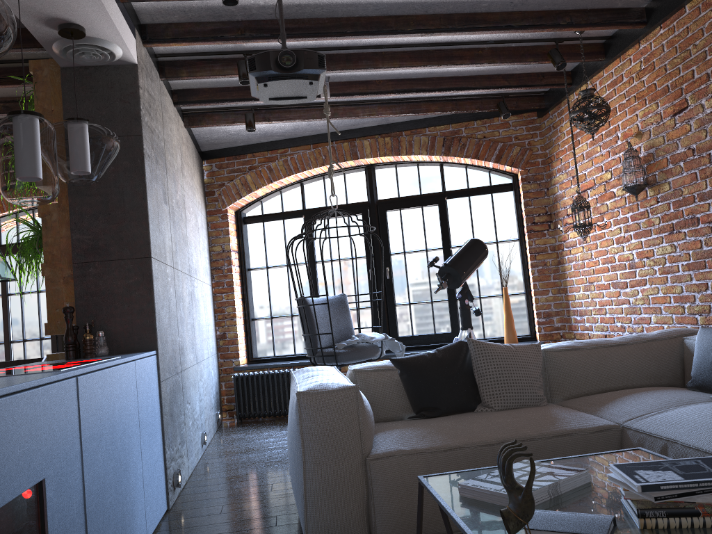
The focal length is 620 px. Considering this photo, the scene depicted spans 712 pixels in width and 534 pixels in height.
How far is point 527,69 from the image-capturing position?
4878 mm

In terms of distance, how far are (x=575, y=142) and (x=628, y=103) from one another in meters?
0.81

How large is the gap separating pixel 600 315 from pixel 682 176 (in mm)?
1476

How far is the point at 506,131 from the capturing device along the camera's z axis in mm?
5779

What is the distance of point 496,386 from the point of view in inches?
119

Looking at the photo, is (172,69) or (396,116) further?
(396,116)

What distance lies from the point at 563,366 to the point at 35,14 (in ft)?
10.2

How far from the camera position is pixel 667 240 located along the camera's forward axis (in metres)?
4.02

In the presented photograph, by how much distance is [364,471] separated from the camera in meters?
2.50

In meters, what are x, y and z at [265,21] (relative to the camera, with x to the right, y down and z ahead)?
(-0.54, -1.48, 3.67)

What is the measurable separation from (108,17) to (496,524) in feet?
8.89

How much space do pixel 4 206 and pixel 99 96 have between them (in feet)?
13.5

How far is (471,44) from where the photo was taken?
4.26 m

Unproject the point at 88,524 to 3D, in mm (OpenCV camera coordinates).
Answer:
(-867, 823, 2000)

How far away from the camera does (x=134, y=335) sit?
3276 millimetres

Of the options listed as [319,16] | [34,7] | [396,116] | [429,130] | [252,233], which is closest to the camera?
[34,7]

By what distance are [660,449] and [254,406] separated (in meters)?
4.16

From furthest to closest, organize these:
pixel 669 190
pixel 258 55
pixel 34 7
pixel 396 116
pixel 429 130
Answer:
pixel 429 130, pixel 396 116, pixel 669 190, pixel 258 55, pixel 34 7

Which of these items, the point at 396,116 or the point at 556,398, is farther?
the point at 396,116

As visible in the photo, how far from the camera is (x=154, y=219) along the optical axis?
350cm

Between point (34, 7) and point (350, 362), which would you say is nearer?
point (34, 7)

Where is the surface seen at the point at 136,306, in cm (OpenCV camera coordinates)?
(-117, 19, 329)

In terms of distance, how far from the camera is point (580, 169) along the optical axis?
199 inches
